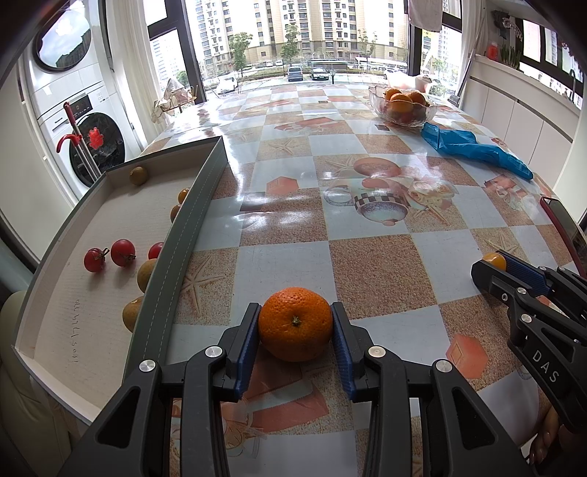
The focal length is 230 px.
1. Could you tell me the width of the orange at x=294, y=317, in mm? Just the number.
35
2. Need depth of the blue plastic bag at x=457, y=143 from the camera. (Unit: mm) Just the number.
247
